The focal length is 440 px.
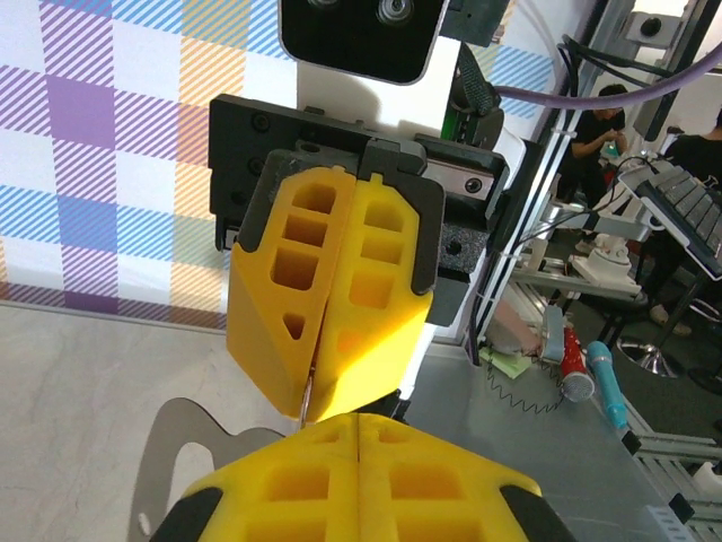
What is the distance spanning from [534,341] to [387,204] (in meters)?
0.86

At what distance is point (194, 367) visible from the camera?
65.8 cm

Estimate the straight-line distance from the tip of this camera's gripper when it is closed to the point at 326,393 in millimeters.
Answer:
12

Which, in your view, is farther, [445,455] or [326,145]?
[326,145]

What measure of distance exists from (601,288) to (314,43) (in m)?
1.33

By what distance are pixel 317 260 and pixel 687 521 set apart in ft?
2.52

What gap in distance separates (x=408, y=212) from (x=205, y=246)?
68.4 centimetres

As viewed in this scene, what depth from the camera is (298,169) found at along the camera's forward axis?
0.402 feet

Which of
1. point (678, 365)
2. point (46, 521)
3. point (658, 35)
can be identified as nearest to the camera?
point (46, 521)

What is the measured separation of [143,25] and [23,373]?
488 millimetres

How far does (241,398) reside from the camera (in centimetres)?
62.7

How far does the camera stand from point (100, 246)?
2.406 ft

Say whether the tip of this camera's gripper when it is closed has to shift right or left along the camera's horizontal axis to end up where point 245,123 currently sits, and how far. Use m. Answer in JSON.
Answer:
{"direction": "left", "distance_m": 0.035}

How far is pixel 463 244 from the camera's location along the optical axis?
159mm

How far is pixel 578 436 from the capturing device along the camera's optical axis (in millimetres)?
713

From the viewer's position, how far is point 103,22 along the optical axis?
583mm

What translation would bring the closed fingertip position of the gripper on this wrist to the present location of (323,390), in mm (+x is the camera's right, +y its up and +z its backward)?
(-7, 11, 0)

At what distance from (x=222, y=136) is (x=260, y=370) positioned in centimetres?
7.9

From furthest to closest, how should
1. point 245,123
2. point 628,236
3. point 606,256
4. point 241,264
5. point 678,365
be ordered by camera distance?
point 678,365
point 606,256
point 628,236
point 245,123
point 241,264

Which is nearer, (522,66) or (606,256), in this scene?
(522,66)

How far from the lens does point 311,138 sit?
0.456 feet

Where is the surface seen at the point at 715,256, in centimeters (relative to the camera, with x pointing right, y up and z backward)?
(44.5, 1.9, -54.0)

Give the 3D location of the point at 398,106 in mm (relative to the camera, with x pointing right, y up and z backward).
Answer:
(15, 57, -151)

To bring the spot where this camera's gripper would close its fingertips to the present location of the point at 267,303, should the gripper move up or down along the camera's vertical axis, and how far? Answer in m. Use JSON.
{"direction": "up", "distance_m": 0.028}

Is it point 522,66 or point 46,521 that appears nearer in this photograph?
point 46,521

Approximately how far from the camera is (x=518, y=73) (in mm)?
655

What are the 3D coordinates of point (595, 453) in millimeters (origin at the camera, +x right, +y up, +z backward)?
(377, -283, -688)
